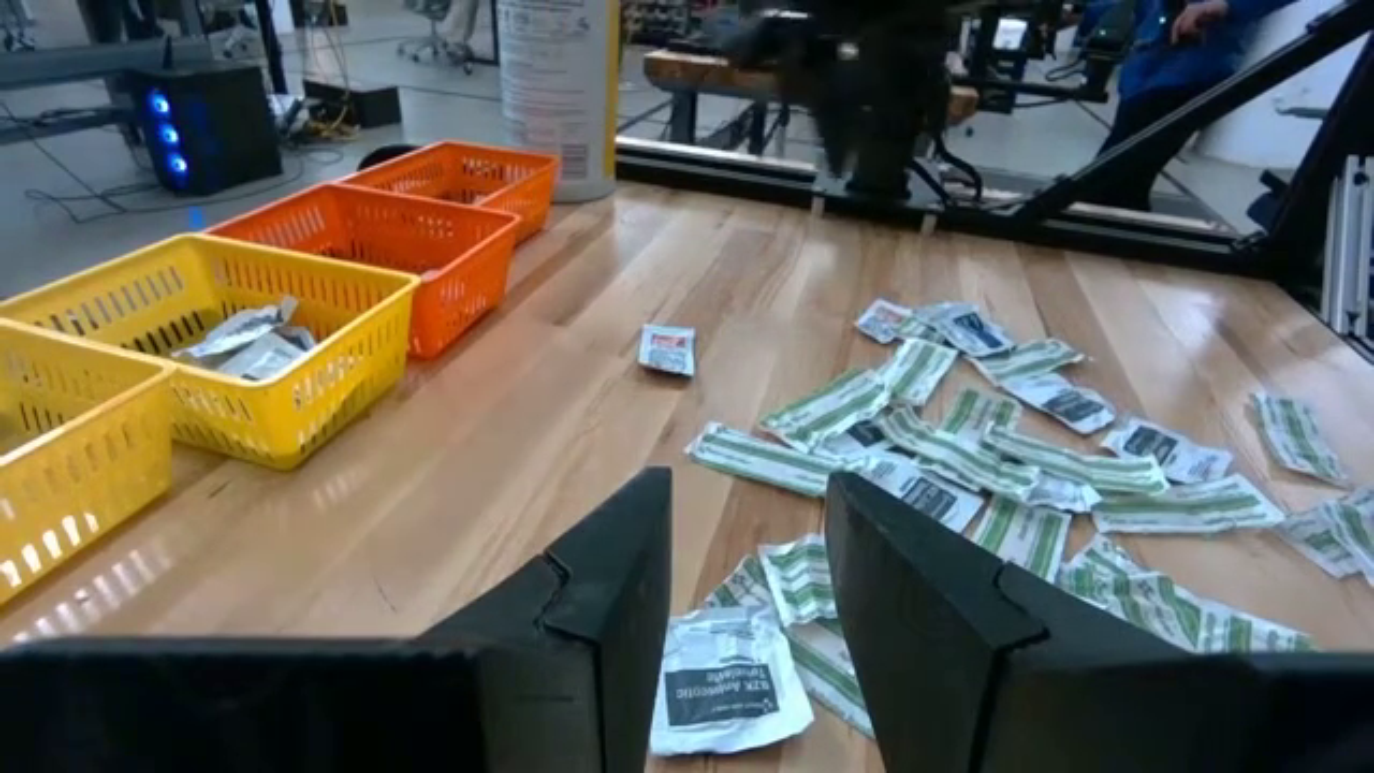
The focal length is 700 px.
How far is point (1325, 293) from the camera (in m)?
0.57
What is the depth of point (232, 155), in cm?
300.4
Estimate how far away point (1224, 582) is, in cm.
29.7
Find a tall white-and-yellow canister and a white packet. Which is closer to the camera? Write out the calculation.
Tall white-and-yellow canister: at (554, 84), depth ≈ 60.5 cm
White packet: at (728, 686), depth ≈ 23.6 cm
Compare the depths: 23.6 < 60.5
Answer: white packet
